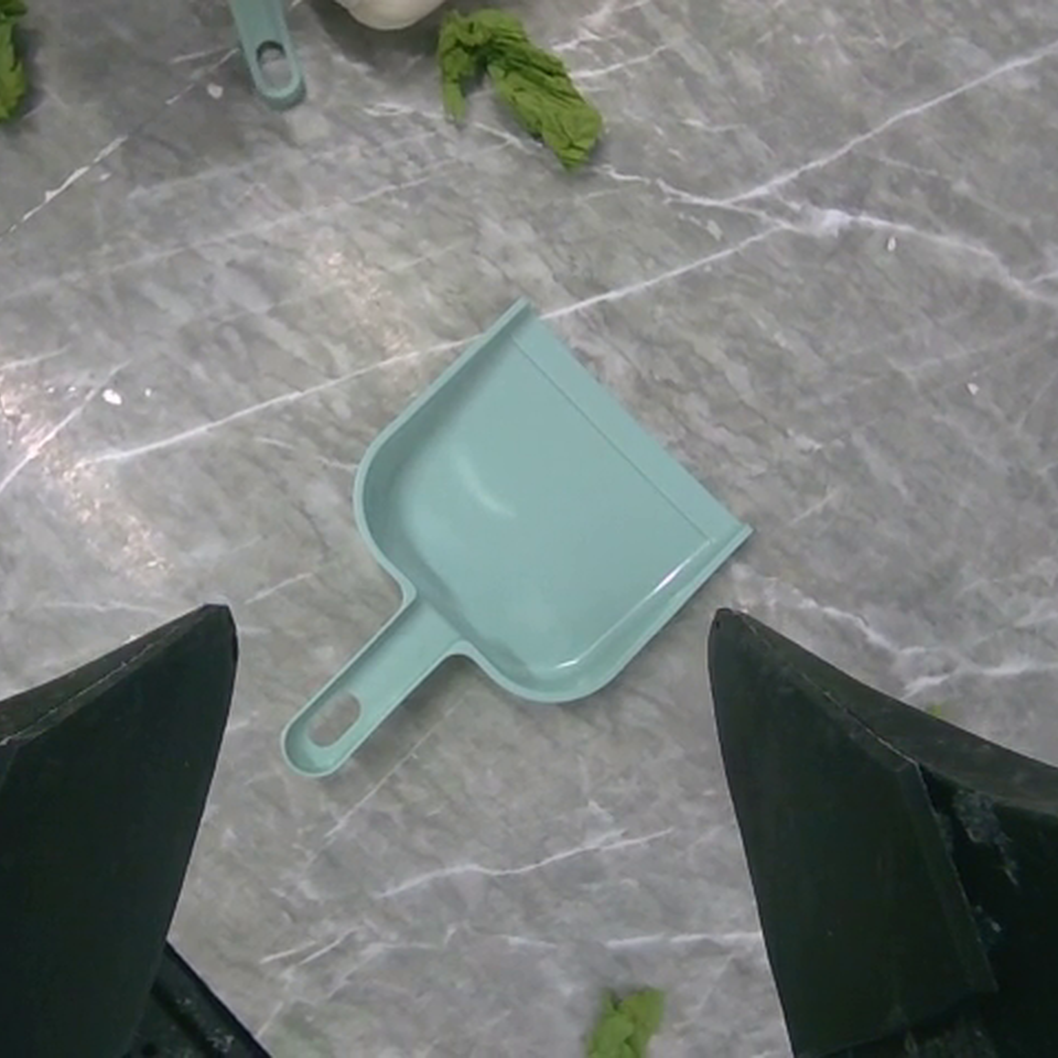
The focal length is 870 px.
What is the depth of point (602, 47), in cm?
39.3
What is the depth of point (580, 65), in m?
0.392
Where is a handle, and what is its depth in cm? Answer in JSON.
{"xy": [417, 640], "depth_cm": 35.4}
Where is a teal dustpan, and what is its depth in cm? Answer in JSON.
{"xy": [543, 538], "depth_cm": 38.3}
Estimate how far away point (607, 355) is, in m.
0.388
